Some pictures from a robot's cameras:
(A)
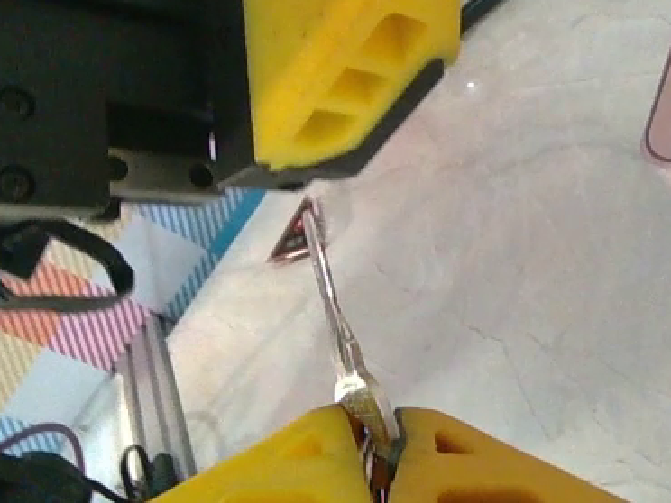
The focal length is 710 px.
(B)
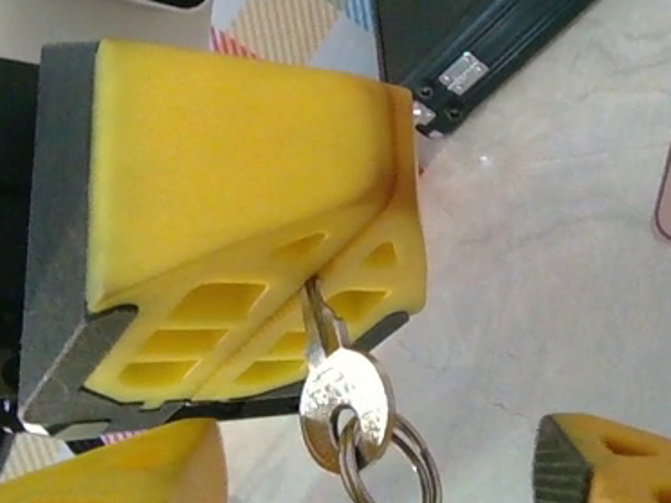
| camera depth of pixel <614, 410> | 33.2 centimetres |
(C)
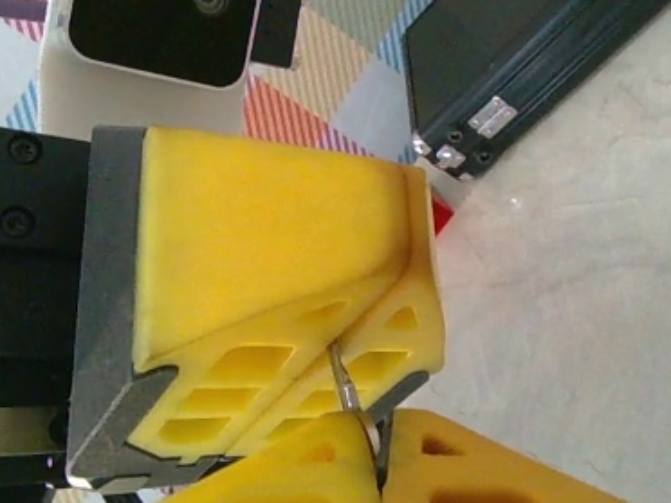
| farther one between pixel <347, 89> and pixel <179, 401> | pixel <347, 89> |
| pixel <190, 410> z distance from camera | 10.7 centimetres |
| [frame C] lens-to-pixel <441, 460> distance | 7.7 centimetres |
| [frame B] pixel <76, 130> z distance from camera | 9.0 centimetres |
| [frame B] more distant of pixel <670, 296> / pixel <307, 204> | pixel <670, 296> |
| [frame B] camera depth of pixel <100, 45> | 8.6 centimetres |
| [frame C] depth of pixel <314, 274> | 8.9 centimetres |
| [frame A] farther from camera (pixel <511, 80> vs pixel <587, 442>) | pixel <511, 80> |
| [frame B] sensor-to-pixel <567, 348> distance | 37.0 centimetres |
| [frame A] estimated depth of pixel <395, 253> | 48.0 centimetres |
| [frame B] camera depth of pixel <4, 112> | 12.9 centimetres |
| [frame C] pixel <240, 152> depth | 9.4 centimetres |
